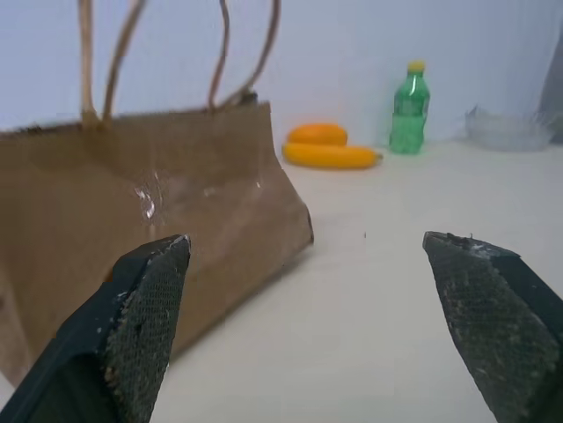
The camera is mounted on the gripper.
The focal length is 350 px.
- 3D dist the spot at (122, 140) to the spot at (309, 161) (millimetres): 412
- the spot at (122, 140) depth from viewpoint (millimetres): 182
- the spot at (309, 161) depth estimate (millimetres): 571
